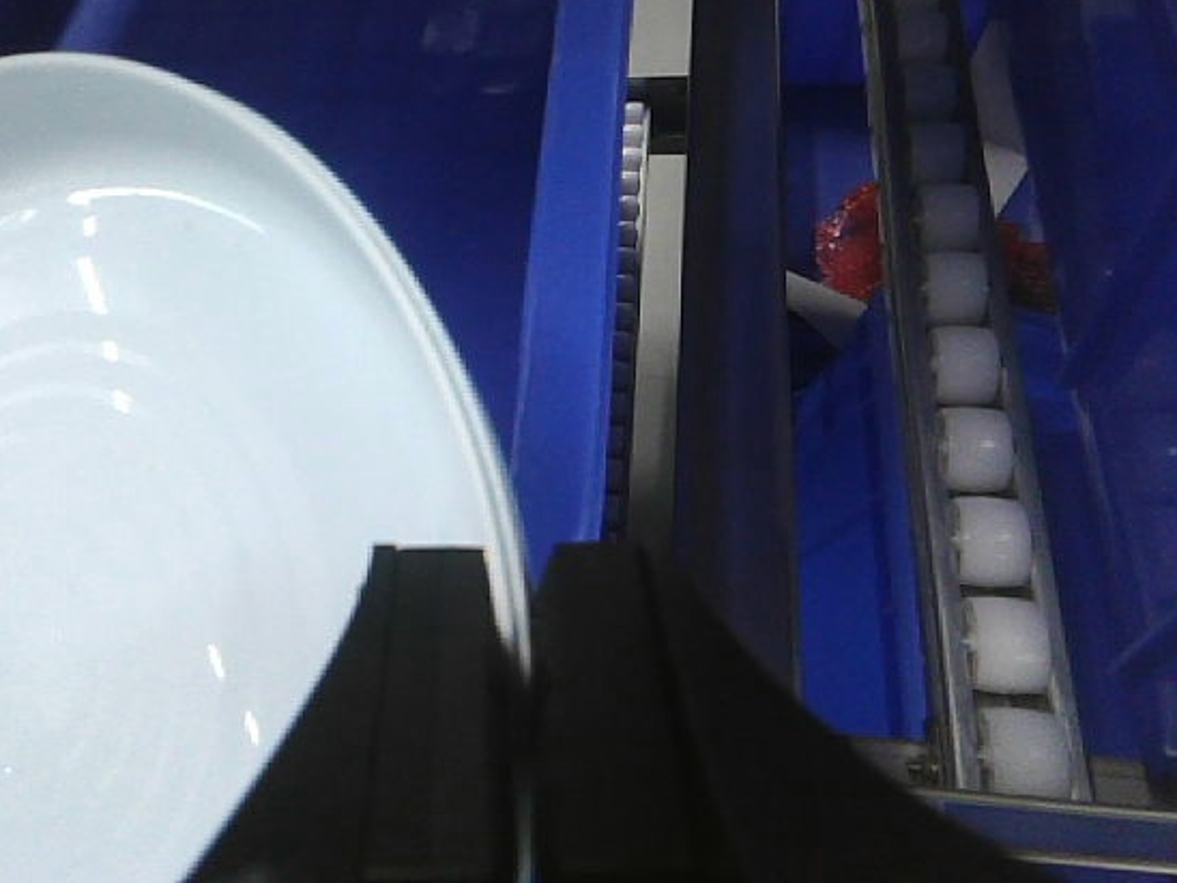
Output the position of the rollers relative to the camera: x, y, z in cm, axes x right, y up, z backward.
(16.8, -5.2, -39.0)
